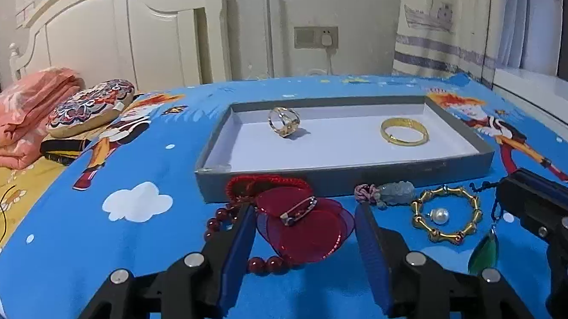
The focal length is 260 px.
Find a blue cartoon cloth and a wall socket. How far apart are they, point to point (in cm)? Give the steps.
Blue cartoon cloth: at (135, 163), depth ≈ 28.4 cm
Wall socket: at (315, 37), depth ≈ 99.4 cm
Difference in the image plane ≈ 52.3 cm
Depth difference = 99.4 − 28.4 = 71.0 cm
Straight-line distance = √(difference in the image plane² + depth difference²) = √(52.3² + 71.0²) = 88.2 cm
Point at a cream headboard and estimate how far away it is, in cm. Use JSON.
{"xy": [127, 18], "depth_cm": 84.0}
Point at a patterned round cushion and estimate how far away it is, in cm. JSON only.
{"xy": [91, 107], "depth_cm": 60.4}
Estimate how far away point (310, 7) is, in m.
0.937
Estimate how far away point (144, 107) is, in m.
0.439
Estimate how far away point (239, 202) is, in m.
0.203
